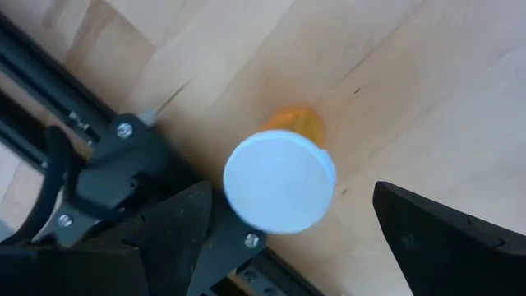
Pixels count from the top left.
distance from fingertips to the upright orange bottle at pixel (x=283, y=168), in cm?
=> 1.2 cm
